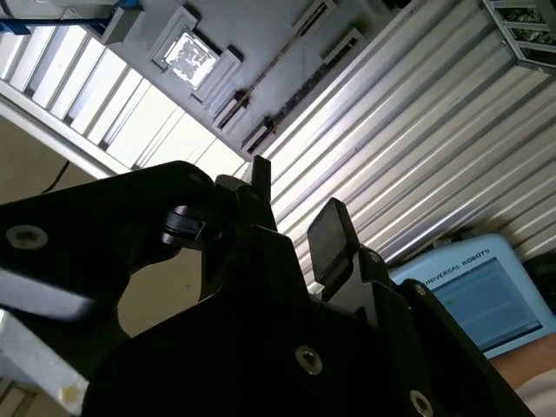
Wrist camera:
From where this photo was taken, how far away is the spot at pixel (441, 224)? 40.2 centimeters
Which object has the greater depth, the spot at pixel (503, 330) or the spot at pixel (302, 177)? The spot at pixel (503, 330)
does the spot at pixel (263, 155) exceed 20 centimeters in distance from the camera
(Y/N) Y
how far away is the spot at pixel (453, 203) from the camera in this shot 38.7 centimeters
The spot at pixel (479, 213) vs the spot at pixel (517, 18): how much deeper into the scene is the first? 13.3 centimeters
